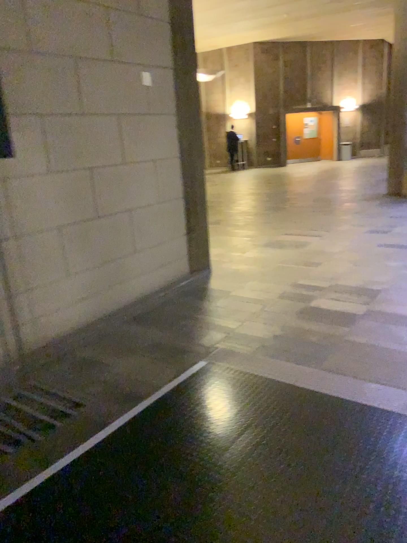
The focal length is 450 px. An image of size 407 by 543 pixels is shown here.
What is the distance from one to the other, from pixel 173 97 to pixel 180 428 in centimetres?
325

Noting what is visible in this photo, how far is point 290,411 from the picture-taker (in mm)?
2344

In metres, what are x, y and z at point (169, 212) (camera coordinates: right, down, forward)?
(-0.33, -0.54, 4.54)

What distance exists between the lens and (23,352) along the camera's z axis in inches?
124

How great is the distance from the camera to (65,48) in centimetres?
328

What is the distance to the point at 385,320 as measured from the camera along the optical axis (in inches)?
135

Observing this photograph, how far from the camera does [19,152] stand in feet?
10.0

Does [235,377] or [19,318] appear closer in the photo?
[235,377]

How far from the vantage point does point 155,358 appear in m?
3.10

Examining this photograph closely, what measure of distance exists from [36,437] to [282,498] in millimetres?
1302

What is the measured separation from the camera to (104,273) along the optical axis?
3.86 metres

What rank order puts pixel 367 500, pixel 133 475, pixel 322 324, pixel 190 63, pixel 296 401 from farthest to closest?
1. pixel 190 63
2. pixel 322 324
3. pixel 296 401
4. pixel 133 475
5. pixel 367 500

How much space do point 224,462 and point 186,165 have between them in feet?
10.6

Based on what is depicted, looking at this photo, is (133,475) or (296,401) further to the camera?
(296,401)

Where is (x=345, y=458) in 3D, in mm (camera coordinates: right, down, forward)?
(625, 842, 1966)

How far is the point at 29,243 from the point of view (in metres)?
3.20

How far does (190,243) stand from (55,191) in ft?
5.86

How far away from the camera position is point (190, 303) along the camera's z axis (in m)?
4.07

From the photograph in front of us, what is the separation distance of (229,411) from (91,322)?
68.1 inches

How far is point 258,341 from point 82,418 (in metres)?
1.34

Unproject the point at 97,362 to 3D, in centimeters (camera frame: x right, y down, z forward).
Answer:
(-72, 67, 308)

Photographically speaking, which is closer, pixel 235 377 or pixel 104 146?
pixel 235 377

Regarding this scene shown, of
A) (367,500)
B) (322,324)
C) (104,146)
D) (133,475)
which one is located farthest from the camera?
(104,146)
